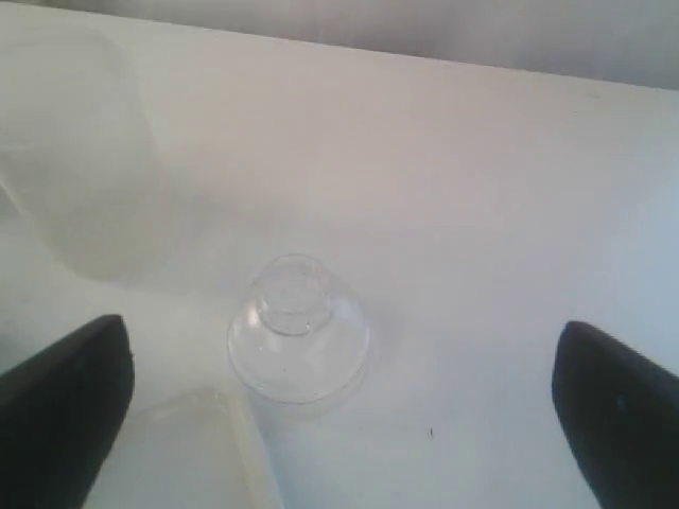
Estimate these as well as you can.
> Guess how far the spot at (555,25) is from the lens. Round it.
~0.54 m
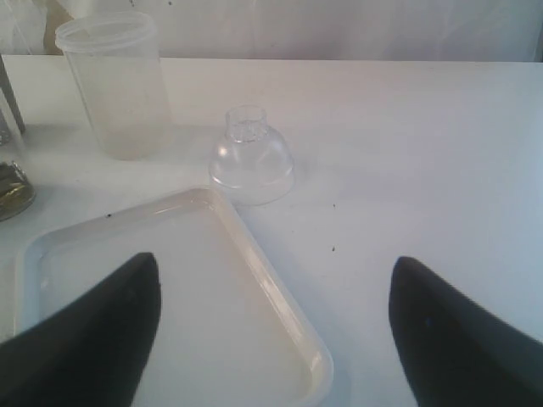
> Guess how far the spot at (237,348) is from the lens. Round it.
~0.28 m
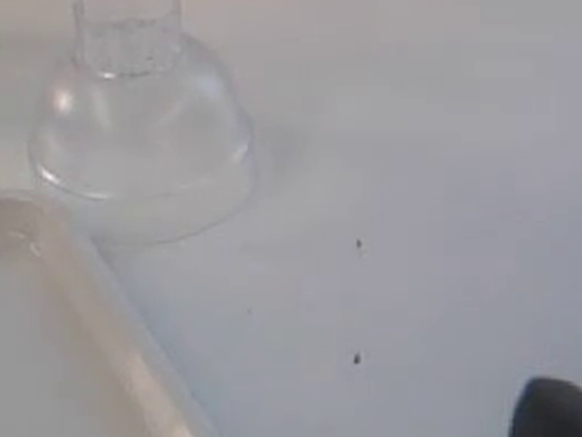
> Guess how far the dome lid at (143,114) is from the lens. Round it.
~0.39 m
